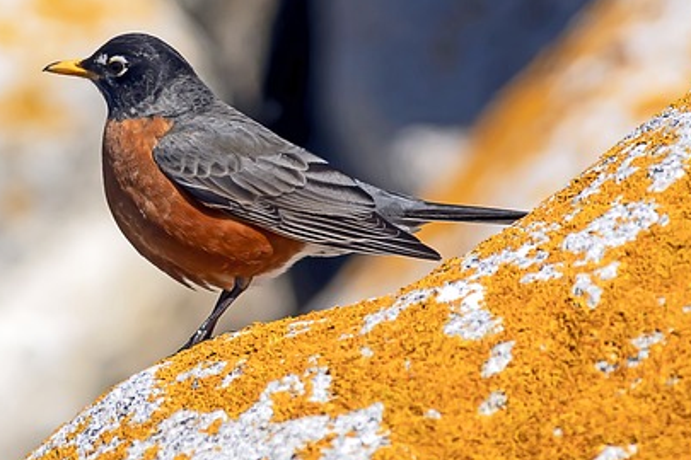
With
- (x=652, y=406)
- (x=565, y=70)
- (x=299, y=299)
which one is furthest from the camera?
(x=299, y=299)

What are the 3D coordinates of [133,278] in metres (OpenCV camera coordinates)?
(-2.04, 0.47, 15.30)

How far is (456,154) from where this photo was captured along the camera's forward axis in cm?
1447

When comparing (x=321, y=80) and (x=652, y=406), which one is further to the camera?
(x=321, y=80)

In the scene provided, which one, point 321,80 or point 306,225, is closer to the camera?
point 306,225

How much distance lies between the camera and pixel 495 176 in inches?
516

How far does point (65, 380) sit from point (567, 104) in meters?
5.36

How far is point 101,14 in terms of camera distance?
15751mm

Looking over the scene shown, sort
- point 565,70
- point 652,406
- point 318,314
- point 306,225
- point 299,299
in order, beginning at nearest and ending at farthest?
point 652,406 → point 318,314 → point 306,225 → point 565,70 → point 299,299

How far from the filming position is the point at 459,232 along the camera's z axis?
12.8m

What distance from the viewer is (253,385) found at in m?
4.39

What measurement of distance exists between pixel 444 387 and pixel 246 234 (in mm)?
3882

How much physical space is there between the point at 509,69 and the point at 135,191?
24.8 feet

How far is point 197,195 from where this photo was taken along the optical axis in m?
7.80

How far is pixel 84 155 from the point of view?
49.8 ft

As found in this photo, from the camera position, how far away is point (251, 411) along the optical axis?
14.0 feet

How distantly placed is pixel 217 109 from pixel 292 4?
866 centimetres

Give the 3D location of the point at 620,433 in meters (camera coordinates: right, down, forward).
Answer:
(0.64, 0.48, 3.76)

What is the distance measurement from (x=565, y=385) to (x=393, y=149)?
1120cm

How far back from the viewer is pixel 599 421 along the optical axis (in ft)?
12.5

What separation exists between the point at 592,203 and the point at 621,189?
9 cm

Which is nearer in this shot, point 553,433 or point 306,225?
point 553,433

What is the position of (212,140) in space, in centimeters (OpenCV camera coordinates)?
(-69, -46, 824)
